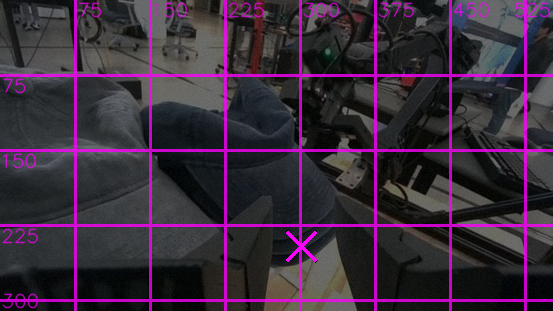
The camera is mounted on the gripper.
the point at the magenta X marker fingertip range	17.8 cm.
